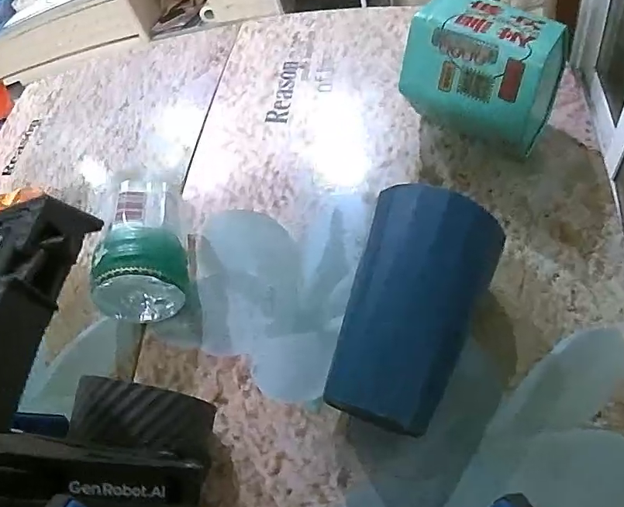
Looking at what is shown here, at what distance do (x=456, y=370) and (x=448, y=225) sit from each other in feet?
0.293

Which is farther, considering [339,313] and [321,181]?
[321,181]

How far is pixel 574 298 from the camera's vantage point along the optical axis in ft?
0.885

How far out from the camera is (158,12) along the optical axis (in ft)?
6.220

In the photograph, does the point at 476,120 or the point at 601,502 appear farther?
the point at 476,120

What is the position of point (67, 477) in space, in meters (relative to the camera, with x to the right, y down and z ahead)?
(-0.077, 0.067, 0.122)

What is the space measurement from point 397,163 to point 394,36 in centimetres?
17.7

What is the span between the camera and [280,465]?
25.0 cm

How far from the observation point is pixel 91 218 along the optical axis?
16.4 centimetres

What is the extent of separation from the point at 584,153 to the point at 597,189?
0.121ft

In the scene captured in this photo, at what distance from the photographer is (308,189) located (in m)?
0.350

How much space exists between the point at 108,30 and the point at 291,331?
2096 millimetres

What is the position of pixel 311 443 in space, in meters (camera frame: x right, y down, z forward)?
(0.000, 0.108, 0.254)

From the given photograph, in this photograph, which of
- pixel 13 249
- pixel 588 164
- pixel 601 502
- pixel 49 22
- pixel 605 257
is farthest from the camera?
pixel 49 22

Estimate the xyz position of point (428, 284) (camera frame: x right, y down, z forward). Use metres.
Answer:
(0.055, 0.014, 0.220)

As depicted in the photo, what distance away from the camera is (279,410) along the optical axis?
268 mm

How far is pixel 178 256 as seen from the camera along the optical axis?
28.9 centimetres

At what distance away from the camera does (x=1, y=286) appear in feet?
0.408

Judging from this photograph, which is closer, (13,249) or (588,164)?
(13,249)

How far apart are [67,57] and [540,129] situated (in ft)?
7.654

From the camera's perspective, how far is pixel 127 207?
11.48 inches

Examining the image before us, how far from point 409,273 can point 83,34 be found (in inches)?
87.91

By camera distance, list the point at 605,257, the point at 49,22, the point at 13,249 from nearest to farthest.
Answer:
the point at 13,249 → the point at 605,257 → the point at 49,22
